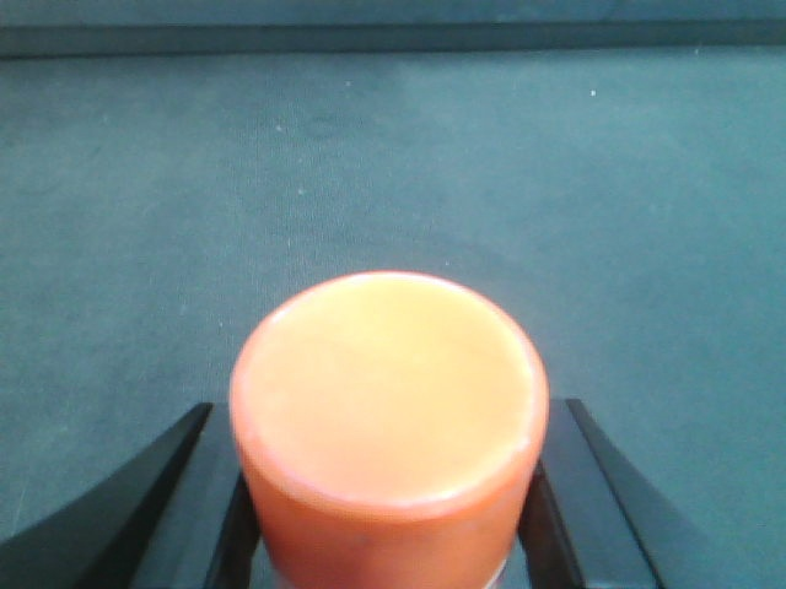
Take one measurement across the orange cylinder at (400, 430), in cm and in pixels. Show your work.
Actual size ≈ 4.3 cm
Opposite edges: (233, 430), (544, 430)
Size in pixels = 544 − 233 = 311 px
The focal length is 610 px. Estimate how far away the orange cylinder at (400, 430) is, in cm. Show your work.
Distance from the camera = focal length × actual size ÷ size in pixels = 610 × 4.3 ÷ 311 = 8.4 cm
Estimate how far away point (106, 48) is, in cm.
78.3
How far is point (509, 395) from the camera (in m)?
0.088
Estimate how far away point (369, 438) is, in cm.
8.3
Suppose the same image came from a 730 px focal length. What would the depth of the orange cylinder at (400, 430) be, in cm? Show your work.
Distance from the camera = focal length × actual size ÷ size in pixels = 730 × 4.3 ÷ 311 = 10.1 cm
